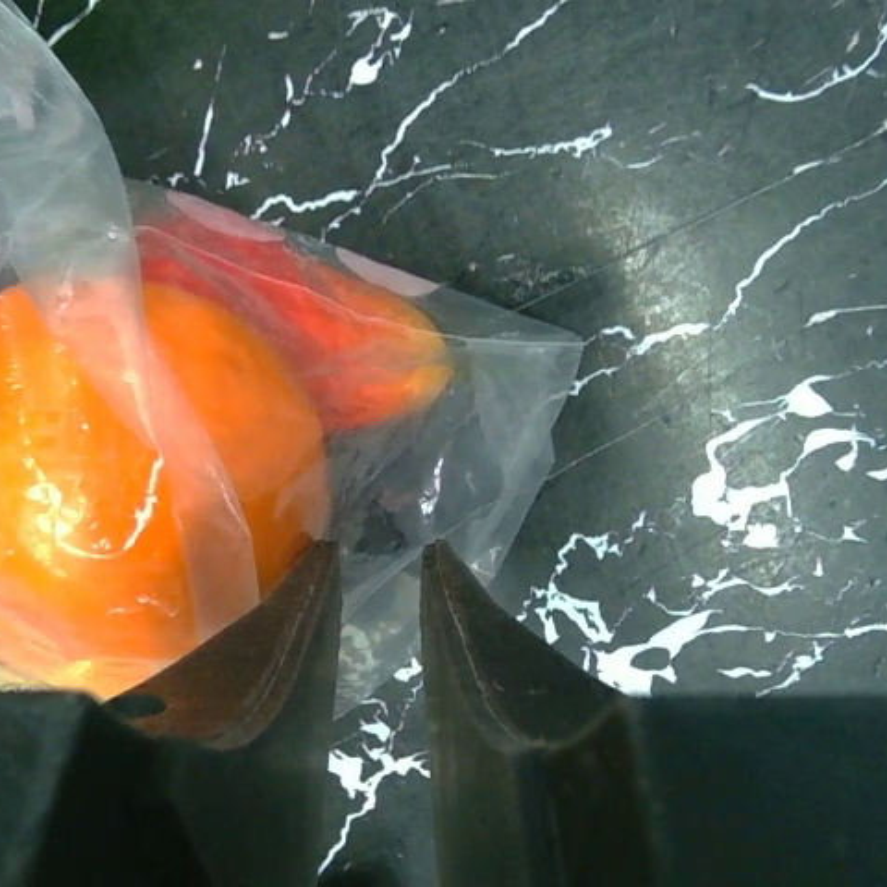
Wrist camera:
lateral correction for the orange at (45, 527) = left
